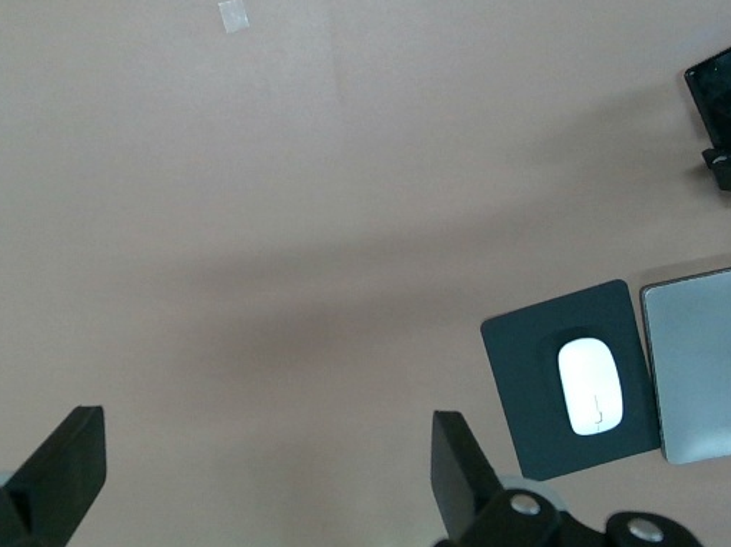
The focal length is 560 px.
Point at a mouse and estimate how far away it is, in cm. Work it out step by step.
Pixel: (589, 377)
Edge pixels: (564, 391), (617, 380)
Size in the image = √((617 - 564)² + (391 - 380)²) = 54 px
True size ≈ 5.8 cm
Depth = focal length × true size / size in the image = 560 × 5.8 / 54 = 60.1 cm
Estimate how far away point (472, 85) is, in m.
0.56
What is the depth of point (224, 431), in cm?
62.0
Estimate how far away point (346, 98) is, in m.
0.56
